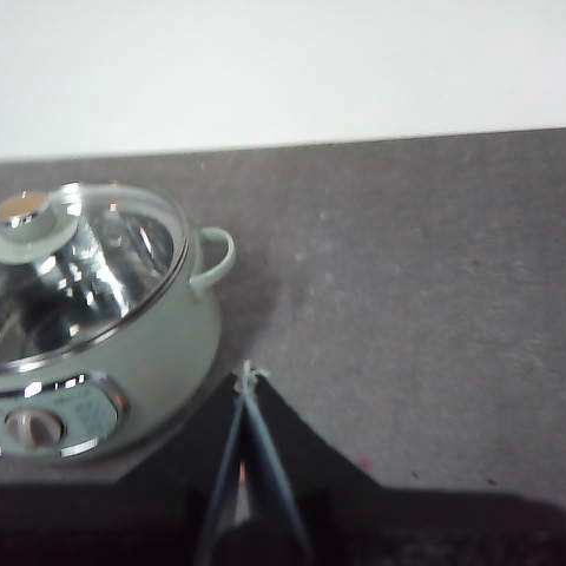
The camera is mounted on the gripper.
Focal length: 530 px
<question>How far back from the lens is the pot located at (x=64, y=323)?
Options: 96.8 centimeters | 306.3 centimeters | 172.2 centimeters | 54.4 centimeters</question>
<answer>54.4 centimeters</answer>
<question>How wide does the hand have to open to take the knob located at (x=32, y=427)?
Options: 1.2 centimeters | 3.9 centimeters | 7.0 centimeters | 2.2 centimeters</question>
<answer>3.9 centimeters</answer>
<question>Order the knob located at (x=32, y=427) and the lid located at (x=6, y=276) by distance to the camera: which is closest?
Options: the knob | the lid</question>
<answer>the knob</answer>
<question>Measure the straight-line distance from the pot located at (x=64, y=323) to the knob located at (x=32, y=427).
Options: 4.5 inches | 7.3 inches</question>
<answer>7.3 inches</answer>
